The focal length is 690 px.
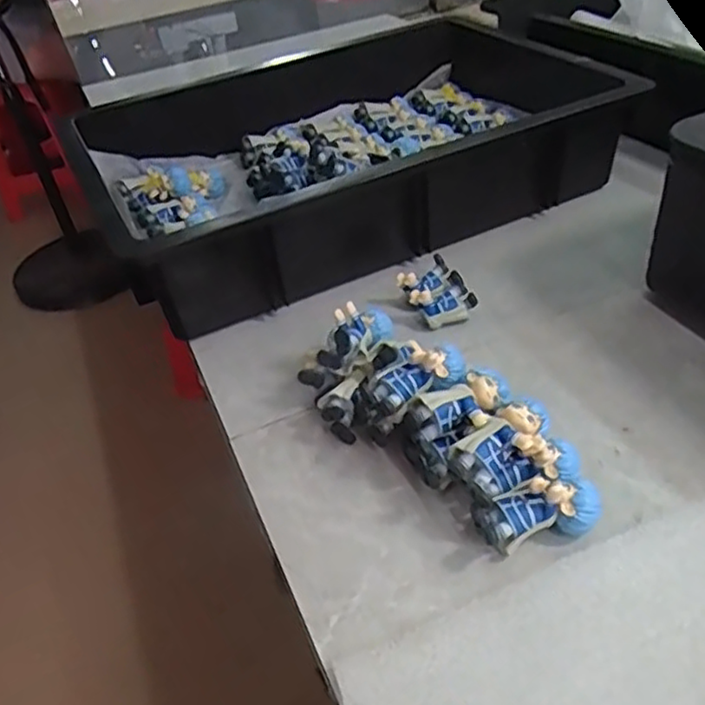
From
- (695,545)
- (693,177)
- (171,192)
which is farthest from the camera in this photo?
(171,192)

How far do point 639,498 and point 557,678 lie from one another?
0.382 ft

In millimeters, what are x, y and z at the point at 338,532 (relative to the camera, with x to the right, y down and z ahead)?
(-8, 98, 371)

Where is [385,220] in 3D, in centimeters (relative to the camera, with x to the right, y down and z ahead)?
(2.5, -10.1, 52.9)

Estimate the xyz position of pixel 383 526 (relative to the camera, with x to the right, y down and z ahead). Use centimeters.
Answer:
(1.7, 9.4, 36.9)

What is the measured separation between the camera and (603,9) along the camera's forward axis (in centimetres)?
92.6

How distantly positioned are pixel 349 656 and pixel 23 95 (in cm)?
262.1

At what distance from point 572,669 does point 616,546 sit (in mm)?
69

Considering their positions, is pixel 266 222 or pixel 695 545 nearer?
pixel 695 545

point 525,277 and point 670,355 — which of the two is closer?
point 670,355

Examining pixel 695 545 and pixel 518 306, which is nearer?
pixel 695 545

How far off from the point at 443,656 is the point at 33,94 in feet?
8.707

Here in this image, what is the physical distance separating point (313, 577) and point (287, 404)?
0.134 metres

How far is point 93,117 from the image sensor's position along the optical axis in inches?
26.04

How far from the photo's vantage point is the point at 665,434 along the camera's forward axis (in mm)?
402

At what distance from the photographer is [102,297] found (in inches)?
85.23

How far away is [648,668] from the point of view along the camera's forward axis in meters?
0.292

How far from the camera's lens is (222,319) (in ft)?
1.724

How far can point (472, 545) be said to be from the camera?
35.5cm

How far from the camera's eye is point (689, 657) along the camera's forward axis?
0.293 metres

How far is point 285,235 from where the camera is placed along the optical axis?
1.616ft

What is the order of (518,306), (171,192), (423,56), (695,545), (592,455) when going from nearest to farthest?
(695,545) < (592,455) < (518,306) < (171,192) < (423,56)

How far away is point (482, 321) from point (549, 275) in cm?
7.9
